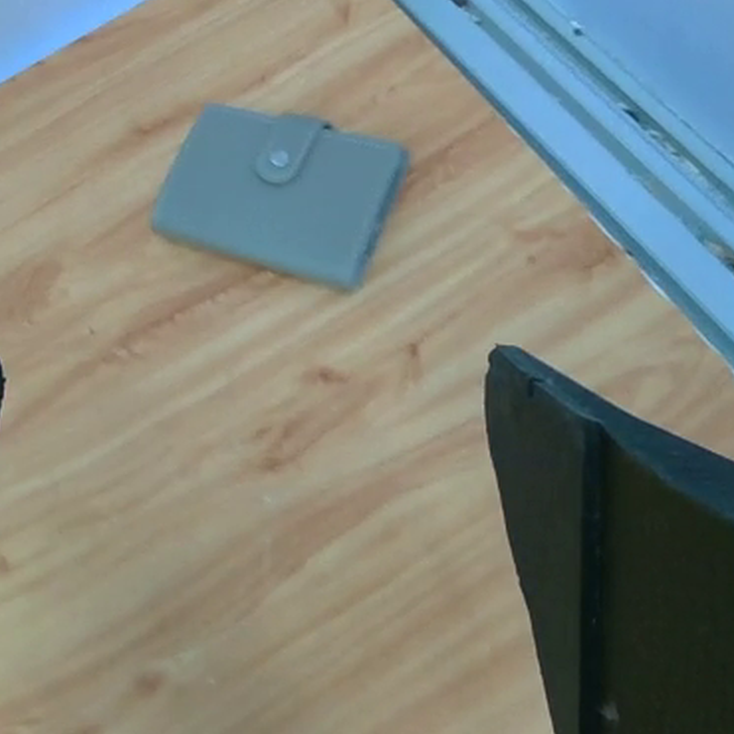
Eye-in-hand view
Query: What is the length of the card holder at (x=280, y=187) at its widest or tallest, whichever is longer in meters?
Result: About 0.109 metres.
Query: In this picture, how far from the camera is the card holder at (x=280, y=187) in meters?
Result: About 0.402 metres.
